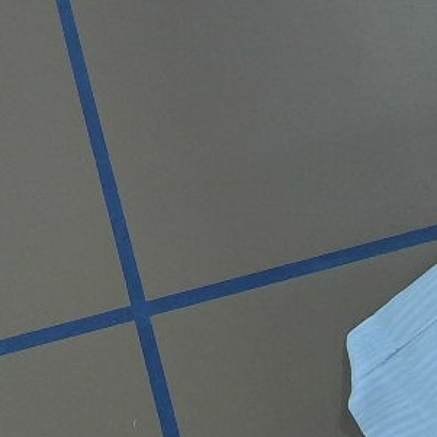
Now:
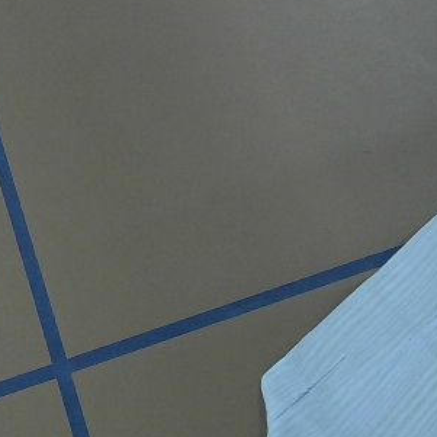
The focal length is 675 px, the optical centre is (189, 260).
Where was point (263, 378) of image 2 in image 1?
[349, 335]
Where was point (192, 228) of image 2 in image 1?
[282, 176]
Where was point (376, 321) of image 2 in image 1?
out of view
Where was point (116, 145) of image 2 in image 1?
[207, 85]
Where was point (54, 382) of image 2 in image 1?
[132, 324]
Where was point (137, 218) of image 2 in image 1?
[225, 162]
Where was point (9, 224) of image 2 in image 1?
[93, 160]
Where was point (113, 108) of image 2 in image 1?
[205, 45]
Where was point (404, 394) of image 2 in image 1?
out of view
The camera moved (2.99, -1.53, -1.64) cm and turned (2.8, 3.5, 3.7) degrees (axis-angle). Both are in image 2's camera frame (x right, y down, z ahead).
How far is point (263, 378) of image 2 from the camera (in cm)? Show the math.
Same point in image 1: (349, 335)
Lens distortion: small
With the camera's turn undone = (349, 335) rotated by (-2.8, -3.5, -3.7) degrees = (312, 358)
Shift in x = 312 - 263 = 49 px
Pixels from centre = 312 - 189 = 123 px
Depth = (focal length * move right - pixels from centre * move ahead) / shift = (675 * 2.99 - 123 * (-1.64)) / 49 = (2018.25 - (-201.72)) / 49 = 2219.97 / 49 = 45.3 cm
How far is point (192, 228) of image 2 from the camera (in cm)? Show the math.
Same point in image 1: (282, 176)
Lens distortion: small
With the camera's turn undone = (282, 176) rotated by (-2.8, -3.5, -3.7) degrees = (235, 205)
Shift in x = 235 - 192 = 43 px
Pixels from centre = 235 - 189 = 46 px
Depth = (focal length * move right - pixels from centre * move ahead) / shift = (675 * 2.99 - 46 * (-1.64)) / 43 = (2018.25 - (-75.44)) / 43 = 2093.69 / 43 = 48.7 cm
